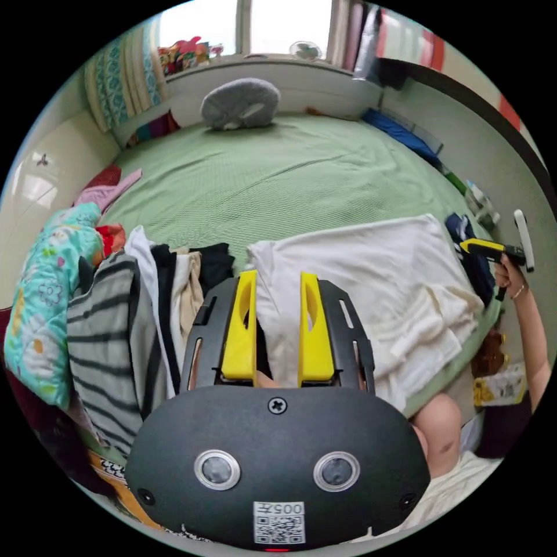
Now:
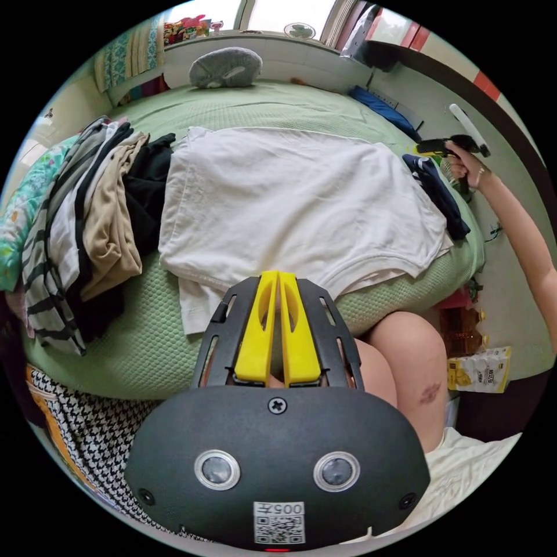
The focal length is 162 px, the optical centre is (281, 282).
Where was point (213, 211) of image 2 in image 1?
hidden
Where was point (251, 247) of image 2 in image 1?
hidden
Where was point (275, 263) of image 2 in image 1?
hidden
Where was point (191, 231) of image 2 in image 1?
hidden
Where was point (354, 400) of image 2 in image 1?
on the gripper
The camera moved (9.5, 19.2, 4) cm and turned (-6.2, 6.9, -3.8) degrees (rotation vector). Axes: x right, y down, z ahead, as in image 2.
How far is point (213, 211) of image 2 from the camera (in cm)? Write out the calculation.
In image 1: hidden, so can't triangulate
Estimated depth: about 16.7 cm
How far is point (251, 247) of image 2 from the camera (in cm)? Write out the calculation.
In image 1: hidden, so can't triangulate
Estimated depth: about 17.2 cm
